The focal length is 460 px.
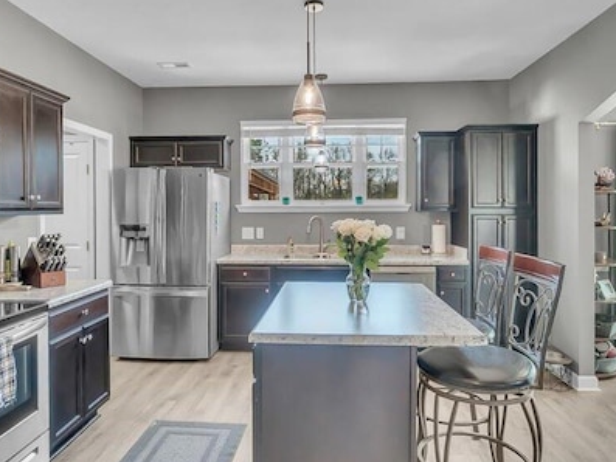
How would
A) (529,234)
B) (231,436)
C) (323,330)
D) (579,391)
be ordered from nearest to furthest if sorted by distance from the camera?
(323,330), (231,436), (579,391), (529,234)

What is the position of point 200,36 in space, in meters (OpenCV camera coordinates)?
(-0.86, -1.56, 3.67)

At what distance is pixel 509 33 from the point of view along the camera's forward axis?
3659 mm

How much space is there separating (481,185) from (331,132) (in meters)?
1.69

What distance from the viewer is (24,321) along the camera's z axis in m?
2.25

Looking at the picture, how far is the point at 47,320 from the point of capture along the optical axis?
2.44 metres

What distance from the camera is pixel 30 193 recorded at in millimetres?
2840

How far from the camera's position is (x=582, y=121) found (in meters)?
3.62

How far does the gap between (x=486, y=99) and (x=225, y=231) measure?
10.4 ft

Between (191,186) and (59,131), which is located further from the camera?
(191,186)

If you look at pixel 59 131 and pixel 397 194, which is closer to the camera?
pixel 59 131

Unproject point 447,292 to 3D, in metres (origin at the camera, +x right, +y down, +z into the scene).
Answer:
(1.36, 0.59, 4.53)

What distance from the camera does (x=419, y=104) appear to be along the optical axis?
506 cm

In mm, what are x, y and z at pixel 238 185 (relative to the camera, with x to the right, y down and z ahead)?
(-789, -519, 5210)

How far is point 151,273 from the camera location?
4.32 metres

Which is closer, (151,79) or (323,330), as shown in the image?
(323,330)

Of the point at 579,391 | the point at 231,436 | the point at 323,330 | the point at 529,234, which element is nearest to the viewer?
the point at 323,330

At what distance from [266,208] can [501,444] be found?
3.54 meters

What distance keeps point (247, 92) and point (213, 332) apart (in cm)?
264

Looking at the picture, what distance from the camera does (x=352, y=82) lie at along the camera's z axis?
5058 millimetres

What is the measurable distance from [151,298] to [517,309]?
3142 mm

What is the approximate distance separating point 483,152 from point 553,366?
202 centimetres

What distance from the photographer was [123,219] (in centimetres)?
433
